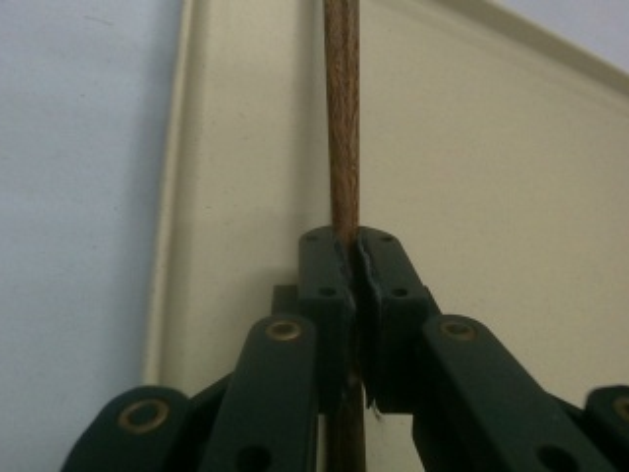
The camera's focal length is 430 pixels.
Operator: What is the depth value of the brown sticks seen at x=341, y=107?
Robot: about 0.131 metres
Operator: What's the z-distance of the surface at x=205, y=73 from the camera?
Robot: about 0.123 metres
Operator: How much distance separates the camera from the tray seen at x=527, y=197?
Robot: about 0.186 metres
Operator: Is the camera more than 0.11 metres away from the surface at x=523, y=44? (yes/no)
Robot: yes
